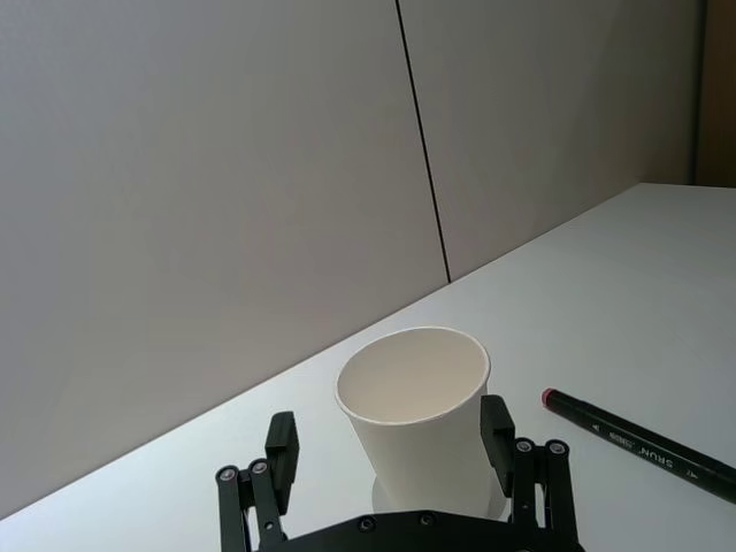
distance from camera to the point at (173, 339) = 42.3 centimeters
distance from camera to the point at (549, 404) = 34.5 centimeters
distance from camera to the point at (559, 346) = 42.5 centimeters
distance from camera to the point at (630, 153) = 74.6 centimeters
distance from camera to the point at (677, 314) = 43.3 centimeters
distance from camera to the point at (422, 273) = 56.6 centimeters
